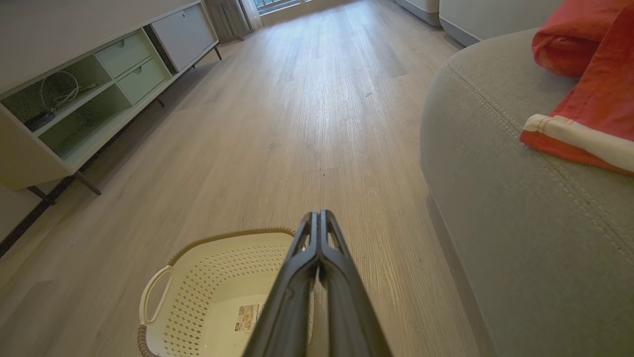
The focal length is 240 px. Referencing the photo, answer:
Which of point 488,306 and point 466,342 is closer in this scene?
point 488,306

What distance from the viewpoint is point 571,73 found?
0.20m

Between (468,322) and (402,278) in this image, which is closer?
(468,322)

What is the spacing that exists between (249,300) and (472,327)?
438 millimetres

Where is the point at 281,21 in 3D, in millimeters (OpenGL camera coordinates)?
(-480, 2150, -3318)

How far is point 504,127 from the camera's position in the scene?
0.26m

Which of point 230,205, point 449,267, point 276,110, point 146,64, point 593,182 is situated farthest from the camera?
point 146,64

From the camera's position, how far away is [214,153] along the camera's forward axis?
1.13 meters

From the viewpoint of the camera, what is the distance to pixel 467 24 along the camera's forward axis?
1058 millimetres

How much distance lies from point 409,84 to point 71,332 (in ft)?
4.78

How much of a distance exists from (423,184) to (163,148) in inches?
52.07

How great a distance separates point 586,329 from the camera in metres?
0.16

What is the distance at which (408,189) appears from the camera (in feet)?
2.21

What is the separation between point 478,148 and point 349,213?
0.41 meters

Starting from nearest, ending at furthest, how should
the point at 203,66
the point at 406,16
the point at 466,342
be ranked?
the point at 466,342 → the point at 406,16 → the point at 203,66

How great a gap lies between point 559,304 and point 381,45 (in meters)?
1.71

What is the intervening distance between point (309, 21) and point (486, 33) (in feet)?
7.83

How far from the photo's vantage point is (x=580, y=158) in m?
0.18

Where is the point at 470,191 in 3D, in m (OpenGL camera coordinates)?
(0.200, -0.017, -0.317)

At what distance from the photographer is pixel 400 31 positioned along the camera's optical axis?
5.506 feet

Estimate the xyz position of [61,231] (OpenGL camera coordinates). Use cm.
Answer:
(-109.9, -22.8, -101.0)

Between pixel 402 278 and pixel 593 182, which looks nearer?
pixel 593 182

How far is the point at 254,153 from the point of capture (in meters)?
1.03
